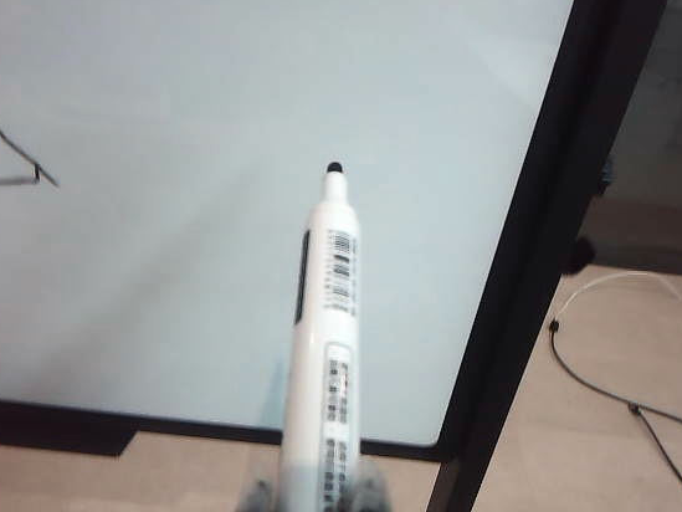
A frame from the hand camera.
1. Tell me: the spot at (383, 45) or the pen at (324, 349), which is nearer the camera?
The pen at (324, 349) is in front.
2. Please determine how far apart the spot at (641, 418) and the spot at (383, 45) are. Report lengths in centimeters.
Somewhere around 153.6 cm.
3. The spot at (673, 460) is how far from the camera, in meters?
Roughly 1.354 m.
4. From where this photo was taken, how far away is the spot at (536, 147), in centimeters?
The camera is 29.2 cm from the spot at (536, 147).
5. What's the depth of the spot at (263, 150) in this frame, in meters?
The spot at (263, 150) sits about 0.307 m away.
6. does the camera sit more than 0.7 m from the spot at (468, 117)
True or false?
False.
